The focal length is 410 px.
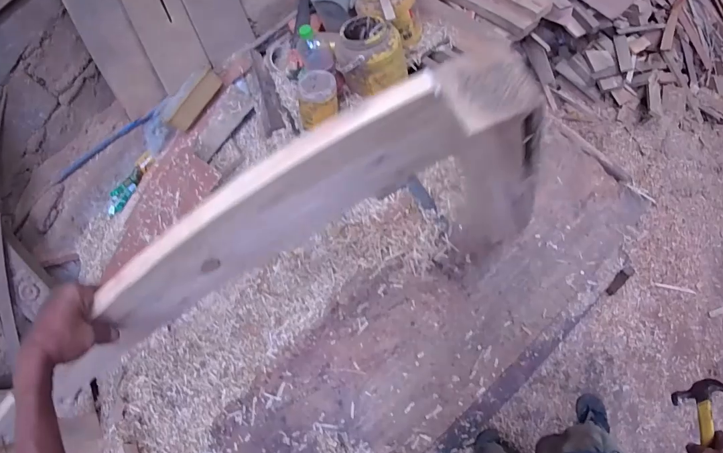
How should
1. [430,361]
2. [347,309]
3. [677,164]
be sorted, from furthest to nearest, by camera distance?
[677,164], [347,309], [430,361]

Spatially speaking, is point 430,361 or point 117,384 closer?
point 430,361

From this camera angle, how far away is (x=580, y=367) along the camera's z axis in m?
1.254

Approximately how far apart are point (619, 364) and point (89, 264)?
1.823 metres

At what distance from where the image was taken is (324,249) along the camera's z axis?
0.905m

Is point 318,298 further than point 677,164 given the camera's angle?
No

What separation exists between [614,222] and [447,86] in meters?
0.629

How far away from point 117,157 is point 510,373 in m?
1.324

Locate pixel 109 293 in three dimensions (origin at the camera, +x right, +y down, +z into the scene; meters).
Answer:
(-0.289, 0.060, 0.400)

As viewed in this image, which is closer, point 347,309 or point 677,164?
point 347,309

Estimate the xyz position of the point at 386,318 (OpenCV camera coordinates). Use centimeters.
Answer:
(5.0, 18.3, 81.0)

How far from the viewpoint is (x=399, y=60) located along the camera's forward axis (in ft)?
2.994

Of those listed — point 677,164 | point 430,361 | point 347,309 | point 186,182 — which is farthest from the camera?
point 677,164

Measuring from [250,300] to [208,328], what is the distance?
0.140 meters

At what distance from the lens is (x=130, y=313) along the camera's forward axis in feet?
1.439

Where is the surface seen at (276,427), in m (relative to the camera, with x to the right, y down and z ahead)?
(-0.192, 0.413, 0.784)

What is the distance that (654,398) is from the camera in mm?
1109

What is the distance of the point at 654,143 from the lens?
1.127 m

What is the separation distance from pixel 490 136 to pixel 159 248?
12.96 inches

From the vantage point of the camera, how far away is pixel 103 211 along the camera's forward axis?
1103 mm

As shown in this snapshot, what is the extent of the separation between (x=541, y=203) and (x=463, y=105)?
1.903ft

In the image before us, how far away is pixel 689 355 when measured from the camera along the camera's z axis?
111.6 centimetres

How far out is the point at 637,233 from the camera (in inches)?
47.95
